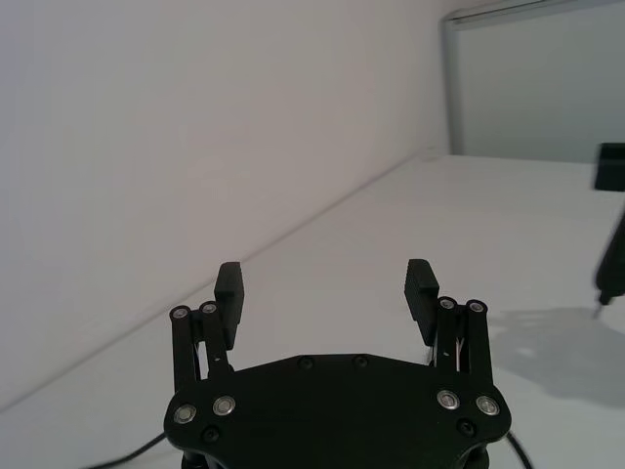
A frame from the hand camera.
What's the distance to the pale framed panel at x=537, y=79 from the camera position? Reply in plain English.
I'd say 69.1 centimetres.

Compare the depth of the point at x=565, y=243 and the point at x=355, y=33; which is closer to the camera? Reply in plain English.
Should be the point at x=565, y=243.

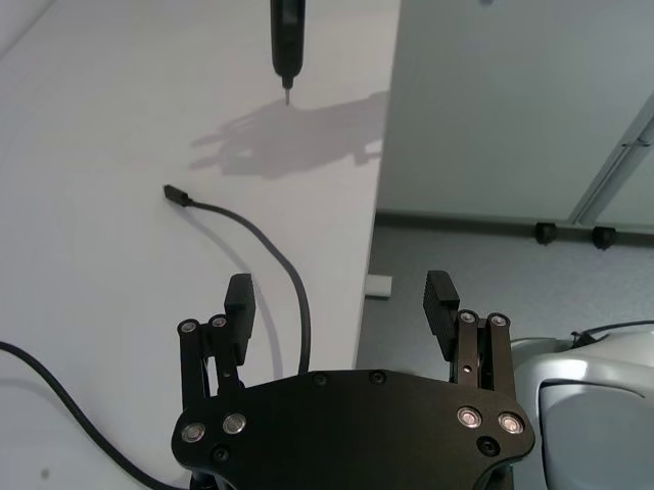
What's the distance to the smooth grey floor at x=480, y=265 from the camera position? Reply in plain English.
I'd say 117.6 centimetres.

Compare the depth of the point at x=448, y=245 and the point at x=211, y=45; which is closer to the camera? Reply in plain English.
Should be the point at x=211, y=45.

